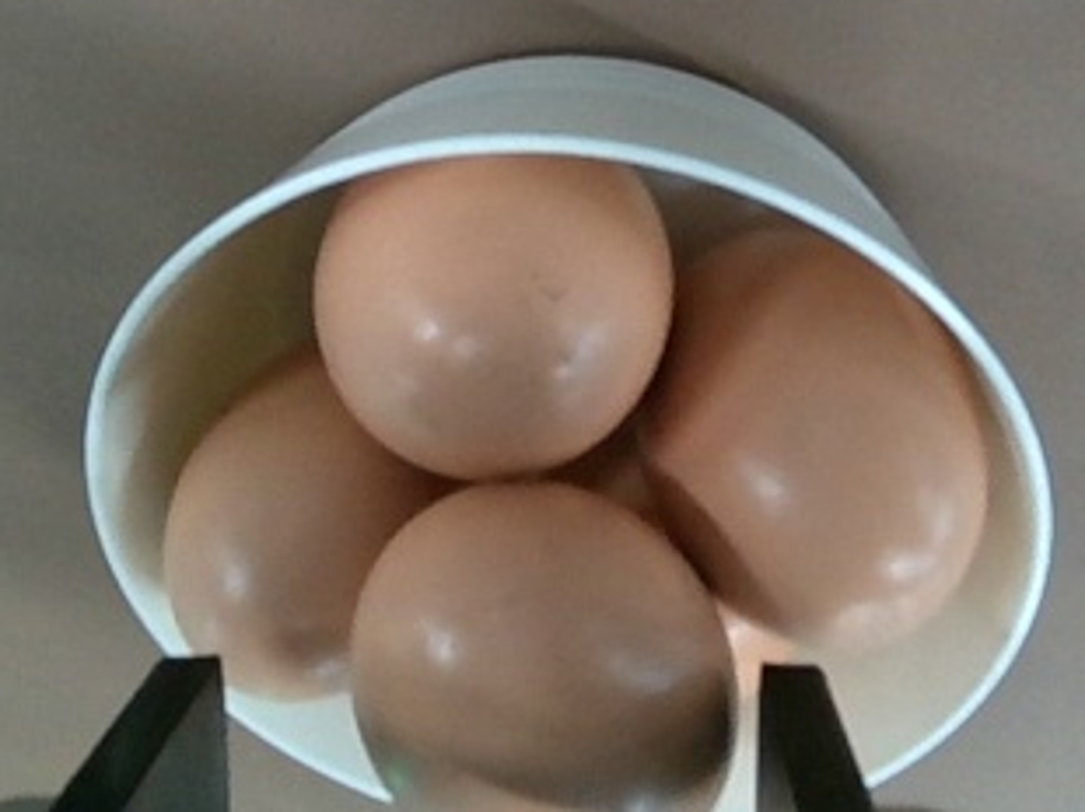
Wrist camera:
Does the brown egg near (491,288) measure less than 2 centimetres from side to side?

no

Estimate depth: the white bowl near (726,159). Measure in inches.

About 5.7 inches.

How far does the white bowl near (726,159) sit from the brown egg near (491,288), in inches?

Estimated: 1.1 inches.

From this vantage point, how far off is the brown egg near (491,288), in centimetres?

Roughly 14.2 centimetres.

